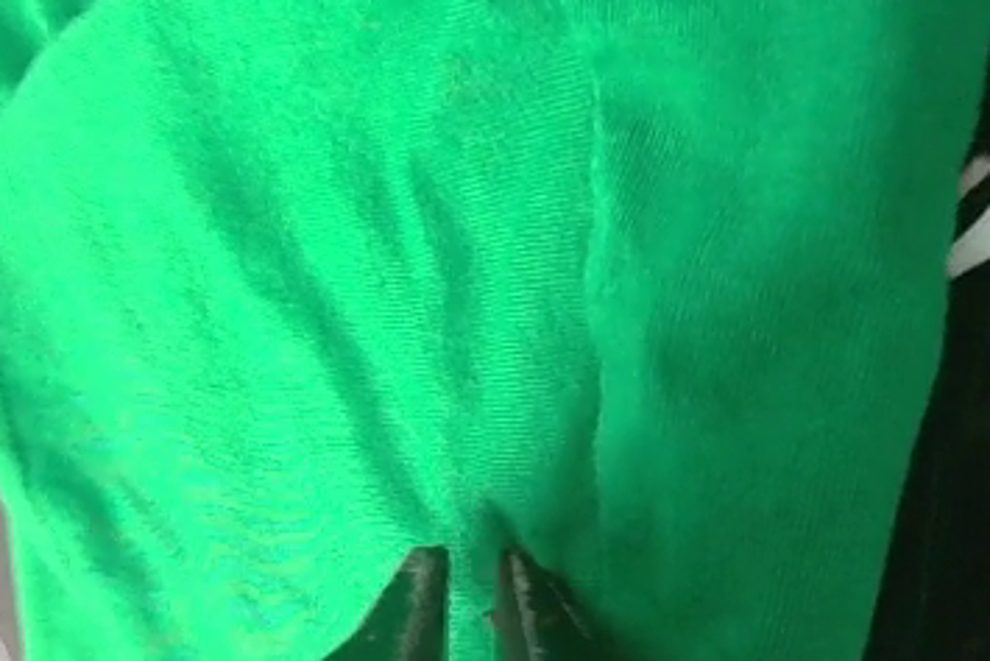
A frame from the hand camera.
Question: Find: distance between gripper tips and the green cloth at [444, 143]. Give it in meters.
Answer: approx 0.057 meters

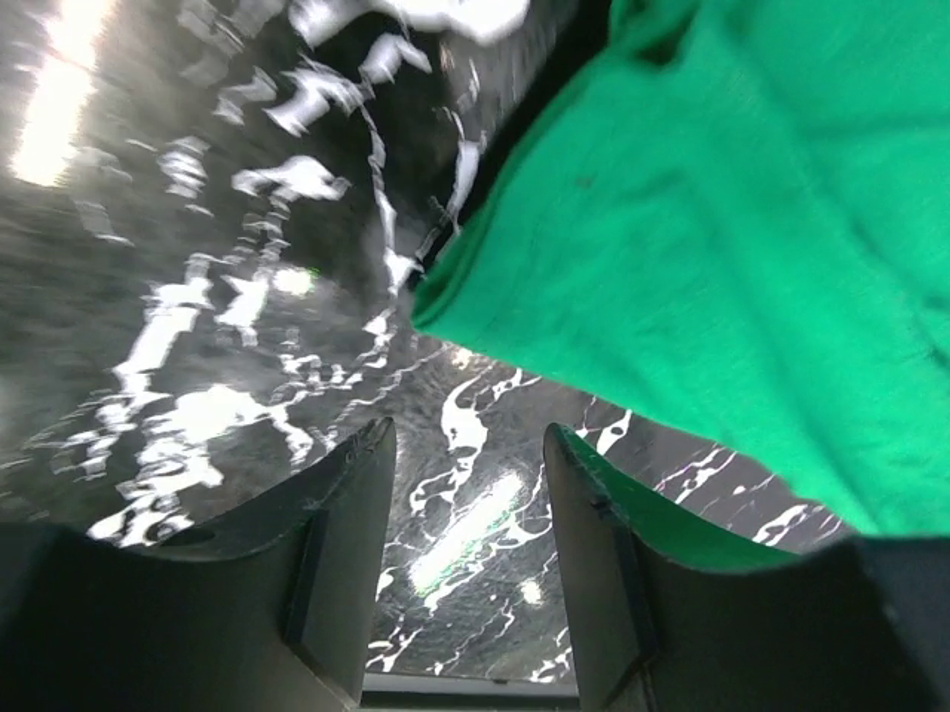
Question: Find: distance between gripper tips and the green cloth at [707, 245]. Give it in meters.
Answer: approx 0.094 meters

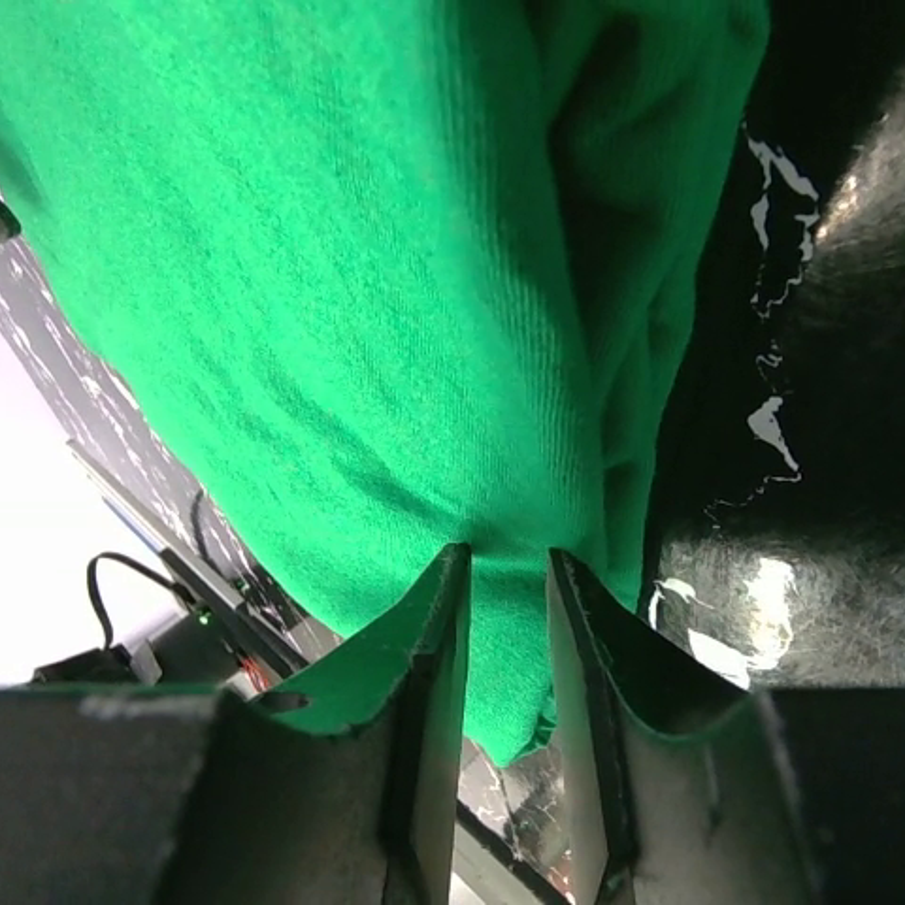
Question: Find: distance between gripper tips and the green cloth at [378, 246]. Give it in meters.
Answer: approx 0.070 meters

